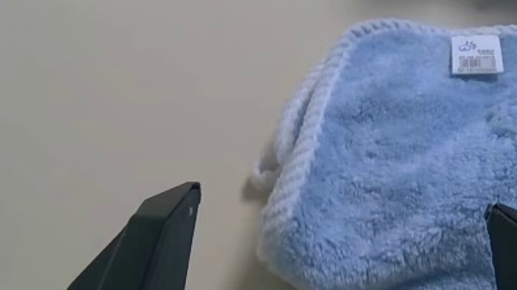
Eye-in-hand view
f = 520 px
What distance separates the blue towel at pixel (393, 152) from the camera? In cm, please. Estimated at 24 cm.
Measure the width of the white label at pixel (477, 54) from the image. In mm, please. Around 25 mm, I'd say.
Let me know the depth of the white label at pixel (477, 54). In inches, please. Somewhere near 11 in.
